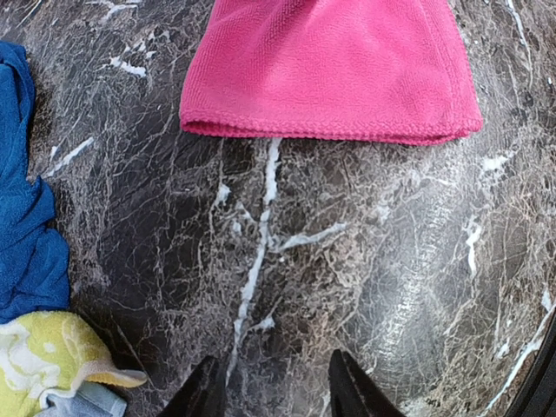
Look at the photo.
the spot at [242, 359] z distance from camera	5.8 in.
the spot at [32, 277] → the spot at [33, 66] length	7.4 in.
camera range to the spot at [32, 277]	6.1 in.
